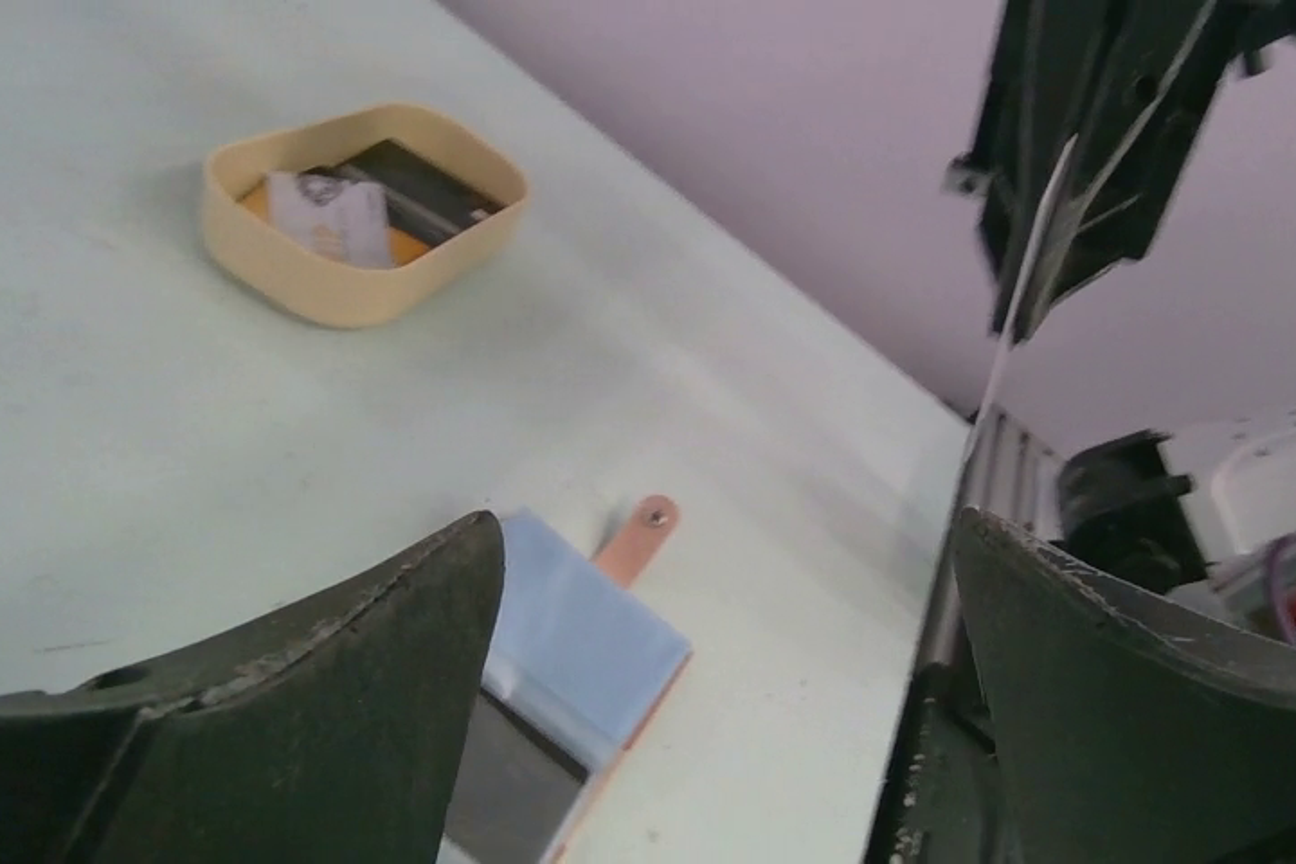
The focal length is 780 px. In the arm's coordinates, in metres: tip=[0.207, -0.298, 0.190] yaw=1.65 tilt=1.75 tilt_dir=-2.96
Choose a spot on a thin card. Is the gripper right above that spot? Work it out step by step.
Thin card: at (326, 211)
Where the gripper would land: below the picture
Offset right in the picture ≈ -0.159 m
Offset up in the picture ≈ 0.285 m
Picture right, in the arm's axes = (cos(yaw), sin(yaw)) = (cos(1.65), sin(1.65)) = (-0.079, 0.997)
Picture up, in the arm's axes = (-sin(yaw), cos(yaw)) = (-0.997, -0.079)
Move = offset right × picture right + offset up × picture up = -0.159 × (-0.079, 0.997) + 0.285 × (-0.997, -0.079) = (-0.272, -0.181) m
Goal = tip + move = (0.207, -0.298) + (-0.272, -0.181) = (-0.065, -0.479) m
Length of the move = √((-0.272)² + (-0.181)²) = 0.327 m
Lined up (within 0.02 m)? 0.327 ≥ 0.02, so no
